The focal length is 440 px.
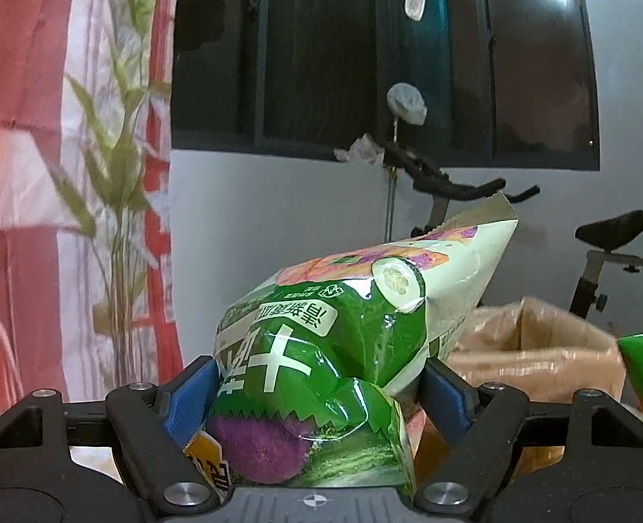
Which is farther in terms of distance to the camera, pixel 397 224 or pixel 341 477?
pixel 397 224

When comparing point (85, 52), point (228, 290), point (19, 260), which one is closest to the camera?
point (19, 260)

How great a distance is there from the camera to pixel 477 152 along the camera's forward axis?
1.76 meters

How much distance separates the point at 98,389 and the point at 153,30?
68.4cm

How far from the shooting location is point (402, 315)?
12.1cm

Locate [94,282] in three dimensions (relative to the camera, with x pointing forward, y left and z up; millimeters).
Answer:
(637, 361, -35)

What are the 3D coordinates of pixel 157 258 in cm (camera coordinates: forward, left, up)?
(85.5, 33.3, 0.6)

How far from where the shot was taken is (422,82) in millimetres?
1959

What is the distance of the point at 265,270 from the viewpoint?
1.47 meters

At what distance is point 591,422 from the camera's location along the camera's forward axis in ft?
0.24

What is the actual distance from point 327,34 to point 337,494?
6.617 ft

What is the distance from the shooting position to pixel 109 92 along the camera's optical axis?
632 millimetres

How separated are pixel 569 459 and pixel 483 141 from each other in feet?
6.17

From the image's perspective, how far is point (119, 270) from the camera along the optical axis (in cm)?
71.4

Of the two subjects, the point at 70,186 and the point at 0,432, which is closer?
the point at 0,432

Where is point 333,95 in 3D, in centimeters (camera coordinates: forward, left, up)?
(183.0, -5.4, 72.3)

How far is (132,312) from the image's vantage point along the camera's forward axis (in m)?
0.76

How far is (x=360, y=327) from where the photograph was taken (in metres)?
0.12

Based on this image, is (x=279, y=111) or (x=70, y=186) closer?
(x=70, y=186)

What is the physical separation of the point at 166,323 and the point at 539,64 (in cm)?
162.3

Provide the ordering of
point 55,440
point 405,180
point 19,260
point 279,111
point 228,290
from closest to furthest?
point 55,440, point 19,260, point 228,290, point 279,111, point 405,180

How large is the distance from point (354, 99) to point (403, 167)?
0.63 m

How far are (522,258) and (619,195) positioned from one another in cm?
44.4
